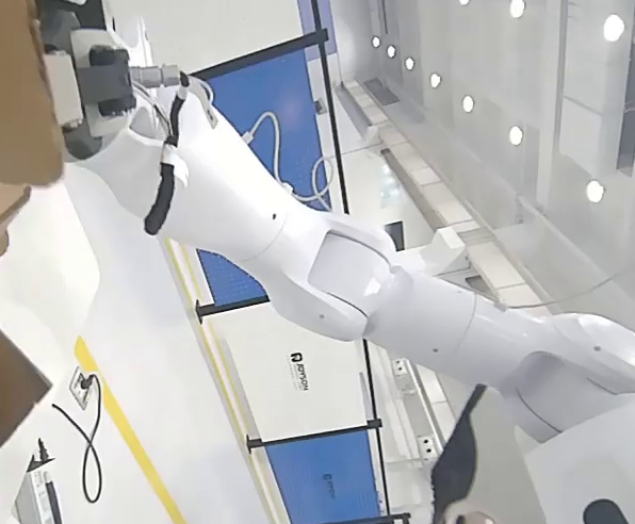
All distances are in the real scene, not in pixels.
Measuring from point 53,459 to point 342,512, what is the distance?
11.186ft

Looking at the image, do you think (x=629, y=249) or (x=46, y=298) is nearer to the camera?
(x=46, y=298)

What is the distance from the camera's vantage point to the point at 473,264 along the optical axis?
20.241 feet

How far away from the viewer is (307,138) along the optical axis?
3.136m

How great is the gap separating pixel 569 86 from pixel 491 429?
19.408 ft

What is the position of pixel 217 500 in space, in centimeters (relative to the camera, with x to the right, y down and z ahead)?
(-60.4, 150.8, 302.8)

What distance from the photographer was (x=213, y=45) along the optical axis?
2805 mm

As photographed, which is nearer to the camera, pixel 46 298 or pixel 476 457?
pixel 476 457

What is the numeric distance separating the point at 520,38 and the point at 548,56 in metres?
0.470

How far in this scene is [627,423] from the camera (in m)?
0.400

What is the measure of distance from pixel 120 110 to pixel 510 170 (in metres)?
6.610

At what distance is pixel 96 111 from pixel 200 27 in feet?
9.387

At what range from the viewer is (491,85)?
6380 mm

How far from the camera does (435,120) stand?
7.334 m

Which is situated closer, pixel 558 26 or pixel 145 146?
pixel 145 146

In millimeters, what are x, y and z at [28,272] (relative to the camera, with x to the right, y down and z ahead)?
(-303, 4, 500)

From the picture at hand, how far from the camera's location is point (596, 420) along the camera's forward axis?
429 mm

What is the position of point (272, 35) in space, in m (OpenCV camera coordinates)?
(-0.239, -1.129, 2.809)

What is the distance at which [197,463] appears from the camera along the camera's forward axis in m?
2.809

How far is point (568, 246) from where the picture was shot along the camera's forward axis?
562.2 cm

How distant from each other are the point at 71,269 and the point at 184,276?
298.5 cm

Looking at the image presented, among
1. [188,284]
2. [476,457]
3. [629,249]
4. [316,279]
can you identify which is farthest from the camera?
[629,249]

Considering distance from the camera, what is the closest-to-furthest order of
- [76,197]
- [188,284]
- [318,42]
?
[76,197]
[318,42]
[188,284]
